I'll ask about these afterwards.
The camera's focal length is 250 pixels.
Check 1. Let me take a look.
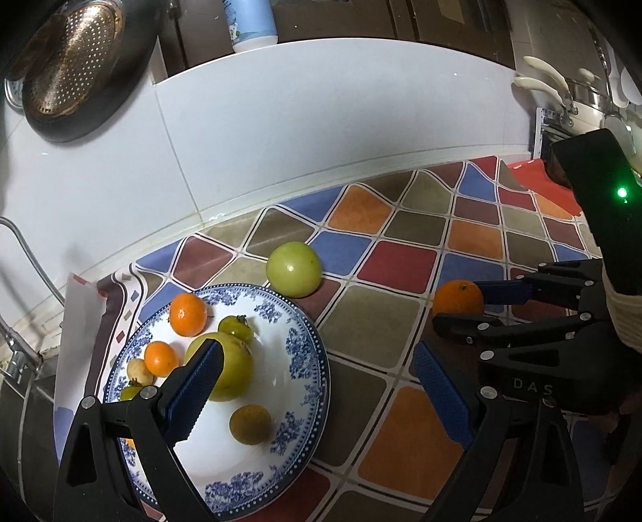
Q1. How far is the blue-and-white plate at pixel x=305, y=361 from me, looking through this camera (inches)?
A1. 6.4 inches.

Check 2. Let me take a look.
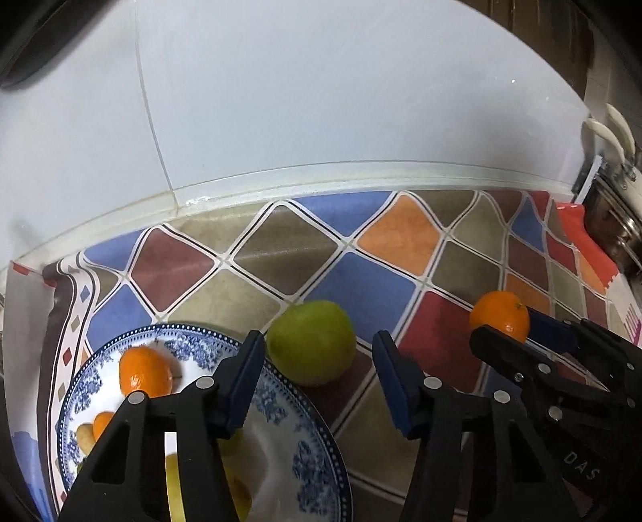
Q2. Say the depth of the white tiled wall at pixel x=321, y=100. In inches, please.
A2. 6.1 inches.

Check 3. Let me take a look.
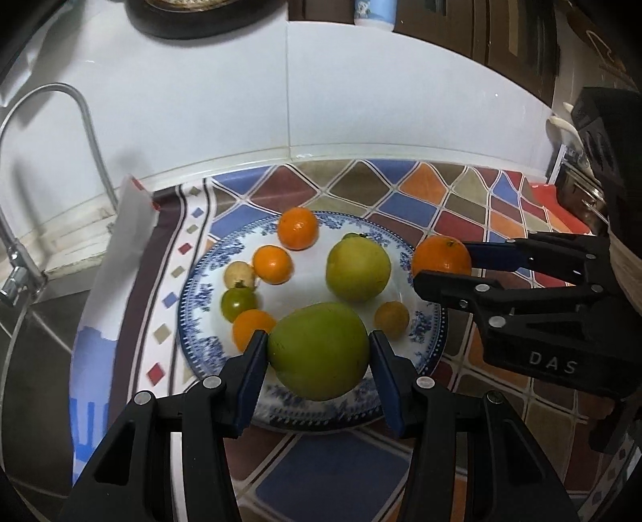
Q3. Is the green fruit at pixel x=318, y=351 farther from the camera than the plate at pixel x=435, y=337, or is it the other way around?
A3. The plate.

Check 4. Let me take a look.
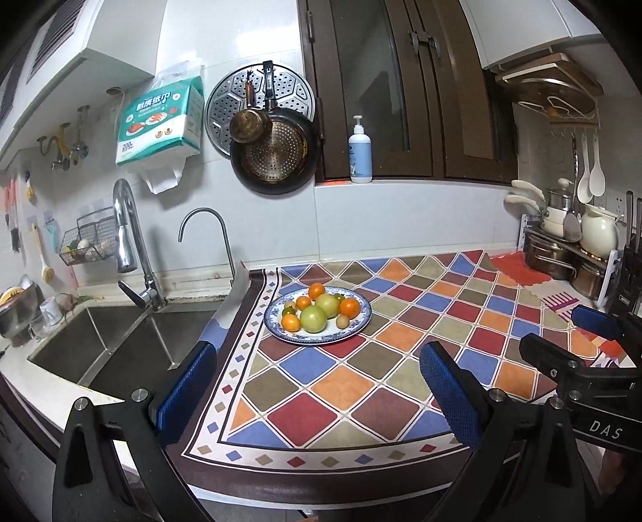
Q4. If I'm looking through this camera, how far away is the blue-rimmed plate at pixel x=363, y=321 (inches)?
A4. 17.8 inches.

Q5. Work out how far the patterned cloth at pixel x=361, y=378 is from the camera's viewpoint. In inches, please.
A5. 13.3 inches.

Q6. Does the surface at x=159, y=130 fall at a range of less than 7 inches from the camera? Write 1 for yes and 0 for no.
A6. 0

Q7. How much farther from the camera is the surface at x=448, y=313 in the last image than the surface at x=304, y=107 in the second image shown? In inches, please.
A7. 11.9 inches.

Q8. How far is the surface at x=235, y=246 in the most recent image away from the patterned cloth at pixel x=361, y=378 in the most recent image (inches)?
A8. 19.6 inches.

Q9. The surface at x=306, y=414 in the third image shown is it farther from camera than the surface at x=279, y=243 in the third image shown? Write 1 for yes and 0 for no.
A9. 0

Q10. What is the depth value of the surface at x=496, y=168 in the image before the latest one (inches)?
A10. 14.9 inches.

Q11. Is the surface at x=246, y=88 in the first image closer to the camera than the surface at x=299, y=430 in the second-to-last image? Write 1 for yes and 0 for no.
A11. 0

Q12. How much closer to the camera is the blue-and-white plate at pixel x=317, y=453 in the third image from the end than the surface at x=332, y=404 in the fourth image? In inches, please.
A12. 7.6 inches.

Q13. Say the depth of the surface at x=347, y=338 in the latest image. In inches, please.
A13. 16.9 inches.

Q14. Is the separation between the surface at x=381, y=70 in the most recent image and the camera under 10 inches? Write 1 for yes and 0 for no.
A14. 0

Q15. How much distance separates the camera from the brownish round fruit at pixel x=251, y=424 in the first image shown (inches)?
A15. 4.9 inches.

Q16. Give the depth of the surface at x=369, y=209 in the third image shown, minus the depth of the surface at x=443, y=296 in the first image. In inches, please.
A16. 5.7 inches.

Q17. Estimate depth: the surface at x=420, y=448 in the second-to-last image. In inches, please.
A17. 1.8 inches.

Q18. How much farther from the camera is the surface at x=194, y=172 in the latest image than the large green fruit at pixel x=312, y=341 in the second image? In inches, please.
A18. 18.1 inches.

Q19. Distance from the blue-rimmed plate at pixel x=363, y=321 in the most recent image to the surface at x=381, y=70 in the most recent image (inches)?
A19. 28.2 inches.

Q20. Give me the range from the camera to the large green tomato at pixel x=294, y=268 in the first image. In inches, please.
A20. 8.1 inches.

